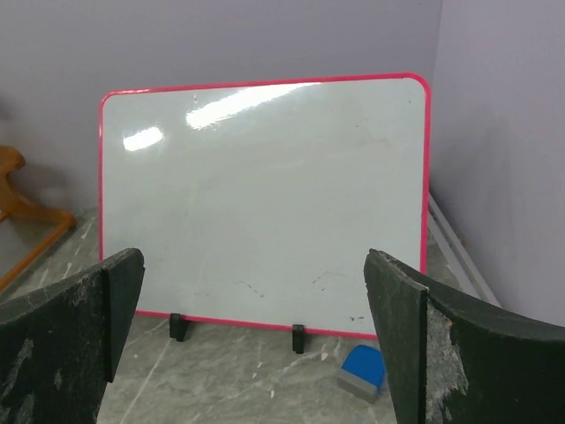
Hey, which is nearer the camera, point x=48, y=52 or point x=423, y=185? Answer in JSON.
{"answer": "point x=423, y=185"}
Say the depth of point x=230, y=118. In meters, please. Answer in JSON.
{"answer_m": 0.464}
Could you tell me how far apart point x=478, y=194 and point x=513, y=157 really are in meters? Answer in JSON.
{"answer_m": 0.100}
